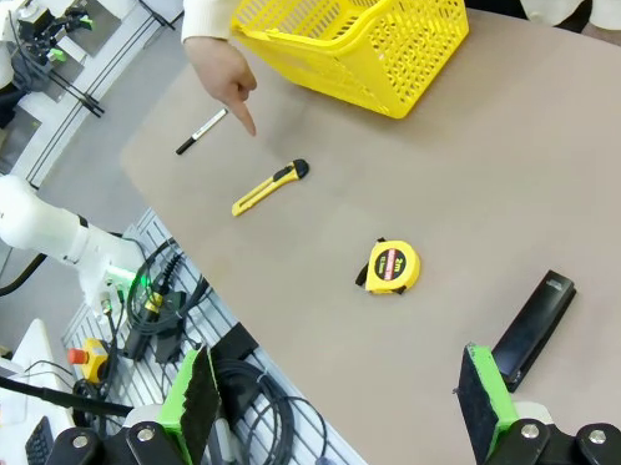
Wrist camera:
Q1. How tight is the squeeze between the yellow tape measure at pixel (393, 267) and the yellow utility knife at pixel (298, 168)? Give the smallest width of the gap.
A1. about 0.19 meters

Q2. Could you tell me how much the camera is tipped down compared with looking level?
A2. about 48°

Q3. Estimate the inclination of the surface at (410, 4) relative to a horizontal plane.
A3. about 79°

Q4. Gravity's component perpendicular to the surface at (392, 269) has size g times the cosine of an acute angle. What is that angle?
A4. about 2°

